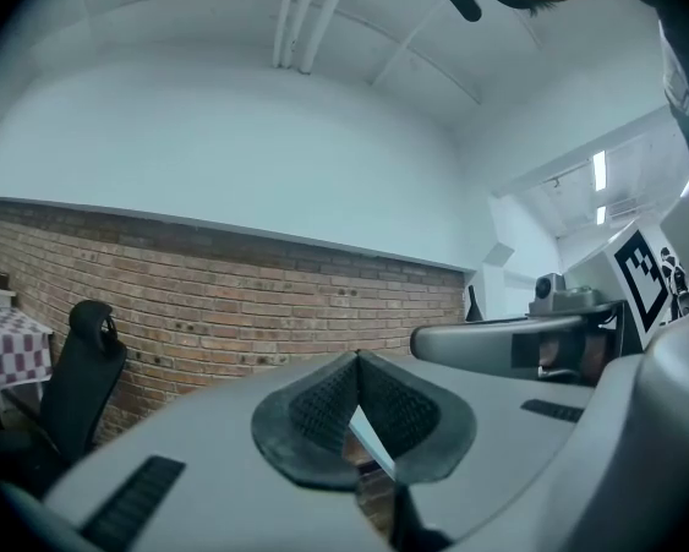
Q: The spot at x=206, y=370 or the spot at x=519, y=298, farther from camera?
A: spot at x=519, y=298
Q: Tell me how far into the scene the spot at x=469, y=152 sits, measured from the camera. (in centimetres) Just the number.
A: 144.0
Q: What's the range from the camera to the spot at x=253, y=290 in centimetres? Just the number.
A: 84.7
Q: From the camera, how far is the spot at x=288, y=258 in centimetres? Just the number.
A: 92.9
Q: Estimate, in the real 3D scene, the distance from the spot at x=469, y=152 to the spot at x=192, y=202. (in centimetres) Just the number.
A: 233.0
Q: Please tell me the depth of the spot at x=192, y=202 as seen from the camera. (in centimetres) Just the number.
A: 65.3
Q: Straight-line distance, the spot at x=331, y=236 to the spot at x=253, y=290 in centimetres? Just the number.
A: 45.5
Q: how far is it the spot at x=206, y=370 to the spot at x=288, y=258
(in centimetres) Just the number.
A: 67.1
